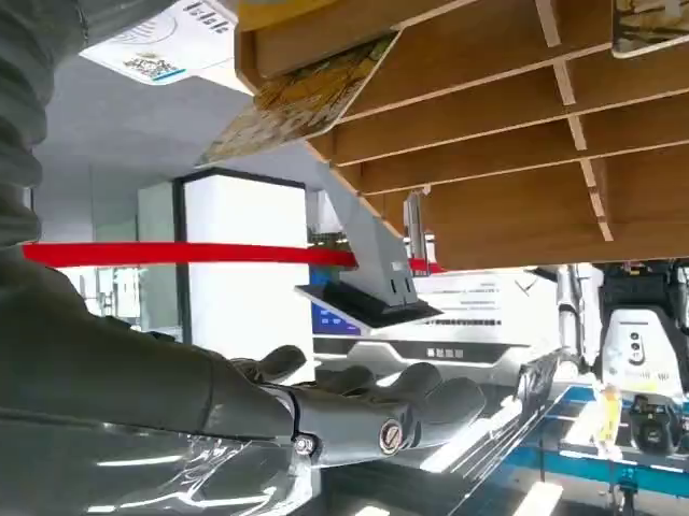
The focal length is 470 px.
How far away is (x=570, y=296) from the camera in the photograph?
2.195 m

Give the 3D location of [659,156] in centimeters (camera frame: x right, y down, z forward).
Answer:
(16.3, -5.3, 23.5)

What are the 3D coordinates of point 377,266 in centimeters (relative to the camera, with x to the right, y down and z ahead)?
(10.8, 2.7, 150.4)

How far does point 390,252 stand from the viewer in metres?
1.550

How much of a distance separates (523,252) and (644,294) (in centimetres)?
202.6

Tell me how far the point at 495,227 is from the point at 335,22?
162 millimetres

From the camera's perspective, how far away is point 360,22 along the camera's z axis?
0.153 metres

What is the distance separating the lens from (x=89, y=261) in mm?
984

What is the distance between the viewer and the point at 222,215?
3.813 m

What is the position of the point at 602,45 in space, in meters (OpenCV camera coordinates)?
(0.076, -0.063, 0.135)

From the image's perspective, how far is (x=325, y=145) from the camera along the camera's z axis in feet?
0.692

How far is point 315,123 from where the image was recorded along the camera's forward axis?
124 millimetres

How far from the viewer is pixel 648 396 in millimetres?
1915

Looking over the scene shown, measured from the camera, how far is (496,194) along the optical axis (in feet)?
0.908

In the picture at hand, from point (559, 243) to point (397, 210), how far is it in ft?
0.302
